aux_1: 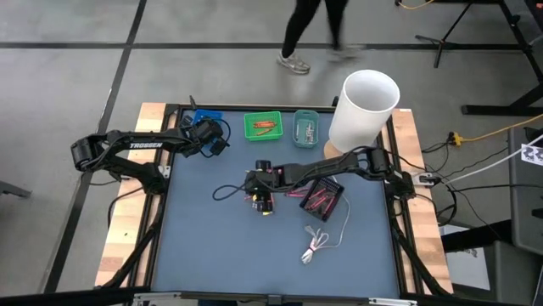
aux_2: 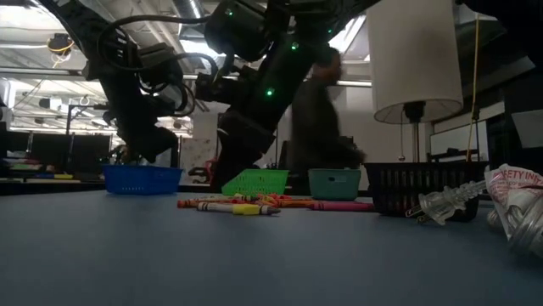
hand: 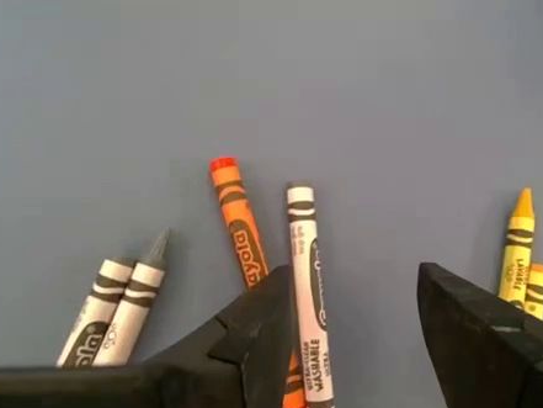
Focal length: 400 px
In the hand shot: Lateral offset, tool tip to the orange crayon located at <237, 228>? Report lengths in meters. 0.035 left
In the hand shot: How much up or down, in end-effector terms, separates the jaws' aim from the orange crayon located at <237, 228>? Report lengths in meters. 0.010 up
